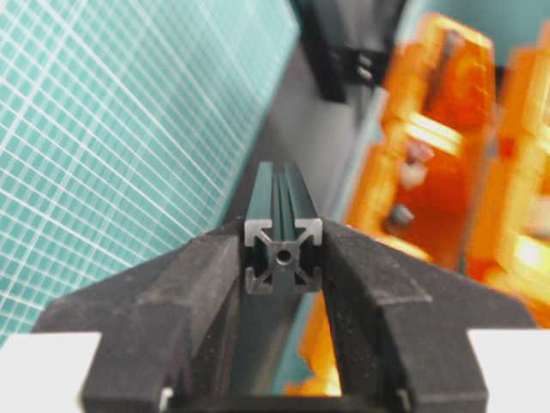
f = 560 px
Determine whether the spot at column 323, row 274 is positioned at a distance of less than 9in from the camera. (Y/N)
Y
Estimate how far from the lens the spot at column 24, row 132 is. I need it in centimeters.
29.9cm
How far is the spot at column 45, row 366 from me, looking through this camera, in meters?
0.076m
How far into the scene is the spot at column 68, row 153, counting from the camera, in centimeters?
33.1cm
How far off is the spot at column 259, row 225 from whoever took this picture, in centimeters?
14.0cm
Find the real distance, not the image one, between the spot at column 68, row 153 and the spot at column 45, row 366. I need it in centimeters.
27.7cm
